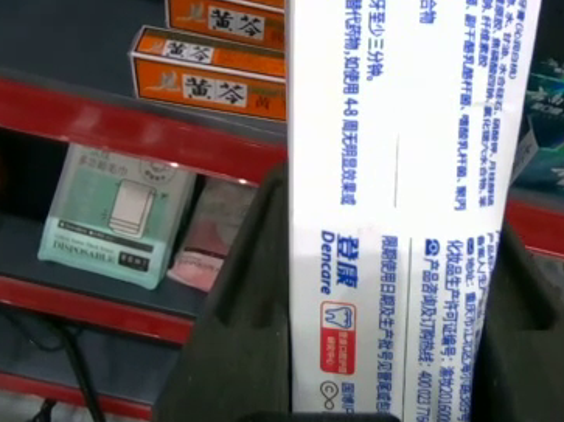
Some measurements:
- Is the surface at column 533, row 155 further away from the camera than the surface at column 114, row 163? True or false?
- false
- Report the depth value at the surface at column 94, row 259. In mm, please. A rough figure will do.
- The surface at column 94, row 259 appears at a camera distance of 759 millimetres.
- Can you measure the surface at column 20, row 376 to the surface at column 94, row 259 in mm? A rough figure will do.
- As the crow flies, the surface at column 20, row 376 to the surface at column 94, row 259 is 476 millimetres.
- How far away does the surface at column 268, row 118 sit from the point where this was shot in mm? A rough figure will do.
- The surface at column 268, row 118 has a depth from the camera of 410 millimetres.
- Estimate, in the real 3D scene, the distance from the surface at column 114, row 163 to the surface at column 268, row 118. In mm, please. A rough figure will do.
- In the real scene, the surface at column 114, row 163 and the surface at column 268, row 118 are separated by 417 millimetres, point to point.
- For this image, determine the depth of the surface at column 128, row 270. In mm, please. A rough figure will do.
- From the viewpoint of this photo, the surface at column 128, row 270 is 757 millimetres away.
